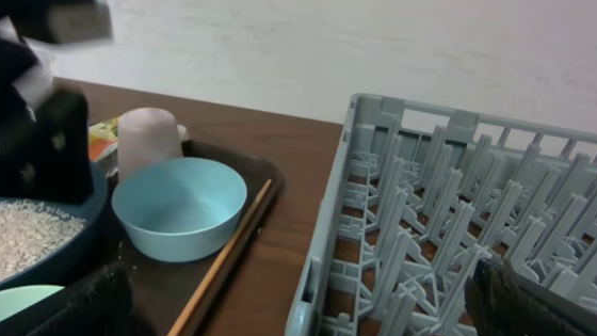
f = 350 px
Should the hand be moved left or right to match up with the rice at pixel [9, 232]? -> Left
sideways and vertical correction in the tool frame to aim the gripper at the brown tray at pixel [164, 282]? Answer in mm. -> 106 mm left, 134 mm down
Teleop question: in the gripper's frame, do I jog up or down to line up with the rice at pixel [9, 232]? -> Down
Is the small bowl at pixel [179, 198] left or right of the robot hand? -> Left
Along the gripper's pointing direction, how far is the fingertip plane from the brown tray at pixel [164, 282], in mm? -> 145 mm
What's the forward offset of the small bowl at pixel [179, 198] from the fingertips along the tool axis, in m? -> 0.250 m
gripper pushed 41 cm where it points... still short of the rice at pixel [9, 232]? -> No
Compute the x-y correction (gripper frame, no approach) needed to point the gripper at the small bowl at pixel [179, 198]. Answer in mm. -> 124 mm left, 116 mm down
